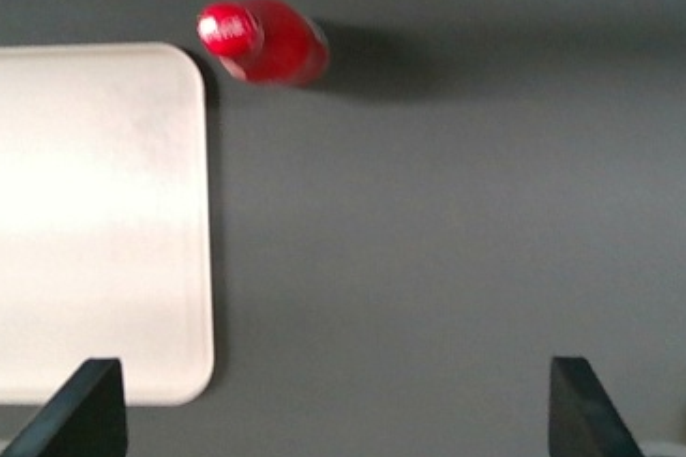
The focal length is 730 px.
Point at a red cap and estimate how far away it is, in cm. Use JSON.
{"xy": [229, 30], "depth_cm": 35.8}
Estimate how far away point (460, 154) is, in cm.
52.2
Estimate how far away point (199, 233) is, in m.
0.533
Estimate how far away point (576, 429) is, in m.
0.112
